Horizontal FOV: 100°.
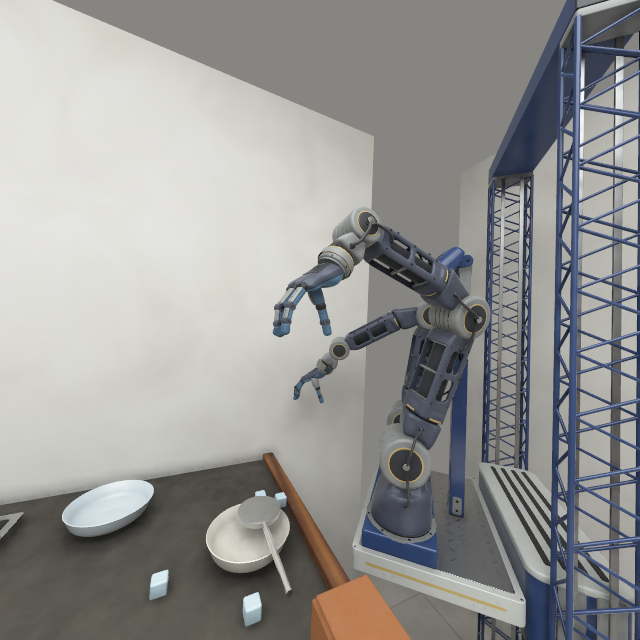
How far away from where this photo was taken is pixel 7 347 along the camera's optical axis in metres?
0.719

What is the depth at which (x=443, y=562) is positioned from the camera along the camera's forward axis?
0.569 meters

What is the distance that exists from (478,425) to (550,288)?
71.9cm

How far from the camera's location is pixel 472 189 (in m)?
1.433

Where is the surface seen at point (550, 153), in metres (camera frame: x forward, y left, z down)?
(1.119, -0.969, -0.700)

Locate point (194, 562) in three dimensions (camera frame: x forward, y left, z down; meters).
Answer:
(0.561, 0.265, 0.511)

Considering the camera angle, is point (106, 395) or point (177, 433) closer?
point (106, 395)

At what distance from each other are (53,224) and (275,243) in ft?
2.135

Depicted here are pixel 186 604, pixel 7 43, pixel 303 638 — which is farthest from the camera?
pixel 7 43

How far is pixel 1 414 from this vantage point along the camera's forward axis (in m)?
0.713

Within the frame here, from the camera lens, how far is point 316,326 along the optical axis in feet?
3.647

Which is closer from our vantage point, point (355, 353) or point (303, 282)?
point (303, 282)

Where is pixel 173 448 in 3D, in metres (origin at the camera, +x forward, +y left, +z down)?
(0.885, 0.487, 0.427)

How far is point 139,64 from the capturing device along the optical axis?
85.2cm

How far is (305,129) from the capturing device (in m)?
1.097

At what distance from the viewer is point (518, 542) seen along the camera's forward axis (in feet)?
1.825

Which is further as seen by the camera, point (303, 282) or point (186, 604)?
point (186, 604)

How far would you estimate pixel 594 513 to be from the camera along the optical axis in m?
0.944

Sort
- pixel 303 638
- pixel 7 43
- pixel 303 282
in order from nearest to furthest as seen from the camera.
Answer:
pixel 303 282, pixel 303 638, pixel 7 43

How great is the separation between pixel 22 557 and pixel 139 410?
1.181 ft

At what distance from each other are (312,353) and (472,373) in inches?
34.55

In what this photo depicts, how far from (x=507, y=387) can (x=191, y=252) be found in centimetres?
144.4

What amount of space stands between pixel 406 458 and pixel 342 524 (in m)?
0.812
